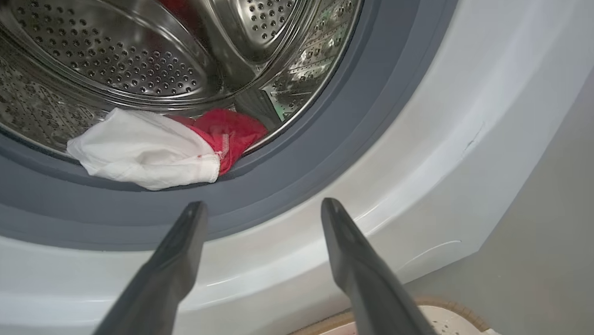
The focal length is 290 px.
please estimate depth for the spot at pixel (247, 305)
Around 30.0 centimeters.
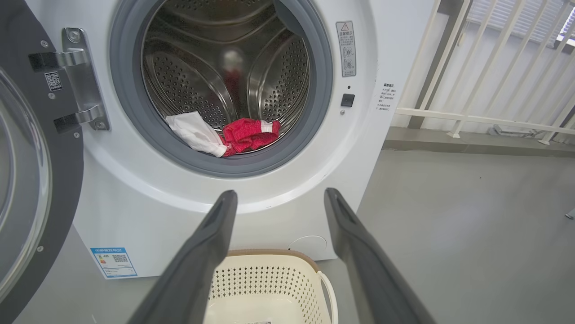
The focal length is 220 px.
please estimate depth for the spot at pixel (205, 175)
Around 42.3 centimeters.
